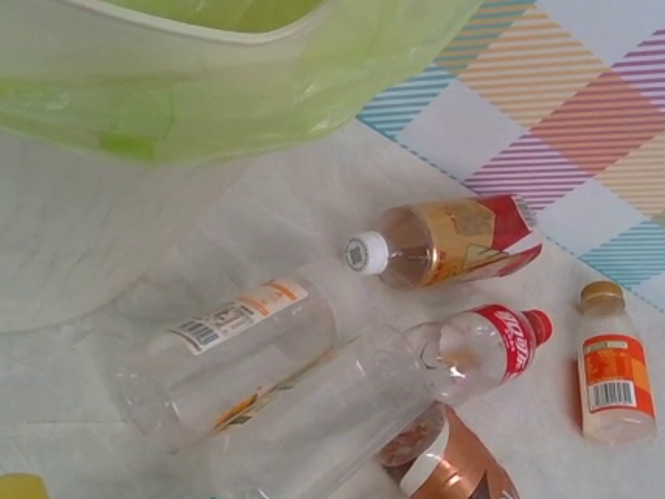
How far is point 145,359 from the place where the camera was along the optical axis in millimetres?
303

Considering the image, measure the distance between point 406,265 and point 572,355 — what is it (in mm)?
232

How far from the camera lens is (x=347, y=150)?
525 mm

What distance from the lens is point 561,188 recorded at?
60.0 cm

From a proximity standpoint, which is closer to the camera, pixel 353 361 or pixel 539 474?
pixel 353 361

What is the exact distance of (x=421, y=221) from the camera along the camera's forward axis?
0.440 meters

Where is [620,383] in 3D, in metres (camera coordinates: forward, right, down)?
(0.500, 0.243, 0.113)

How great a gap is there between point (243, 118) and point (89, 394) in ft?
0.733

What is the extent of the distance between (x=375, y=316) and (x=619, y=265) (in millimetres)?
412

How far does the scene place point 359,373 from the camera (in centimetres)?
35.2

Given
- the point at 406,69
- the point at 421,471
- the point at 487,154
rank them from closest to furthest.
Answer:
the point at 406,69 → the point at 421,471 → the point at 487,154

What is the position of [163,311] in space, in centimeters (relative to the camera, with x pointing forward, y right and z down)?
(36.8, -10.1, 3.8)

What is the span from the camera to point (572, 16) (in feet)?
1.520

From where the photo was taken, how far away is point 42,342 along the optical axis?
323 millimetres

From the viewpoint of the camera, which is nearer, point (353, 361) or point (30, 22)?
point (30, 22)

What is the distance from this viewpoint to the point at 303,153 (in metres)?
0.494

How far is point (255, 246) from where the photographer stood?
16.81 inches

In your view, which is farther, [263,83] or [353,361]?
[353,361]

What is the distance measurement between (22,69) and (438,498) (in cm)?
32.0

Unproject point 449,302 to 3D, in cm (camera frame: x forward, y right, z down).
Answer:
(50.6, 9.8, 4.4)

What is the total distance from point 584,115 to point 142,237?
425 millimetres

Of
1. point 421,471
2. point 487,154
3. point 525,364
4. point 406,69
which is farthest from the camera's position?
point 487,154

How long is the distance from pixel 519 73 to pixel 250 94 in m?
0.411
